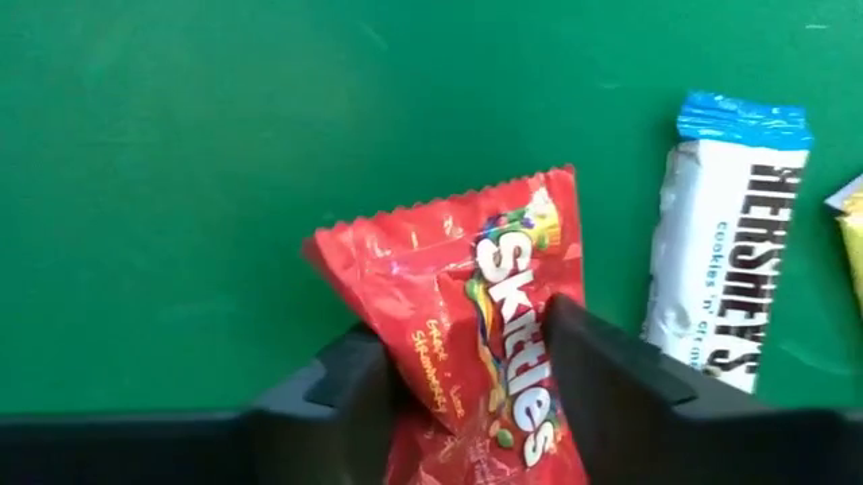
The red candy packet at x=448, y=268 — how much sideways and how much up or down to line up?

left 0.9 centimetres; up 2.1 centimetres

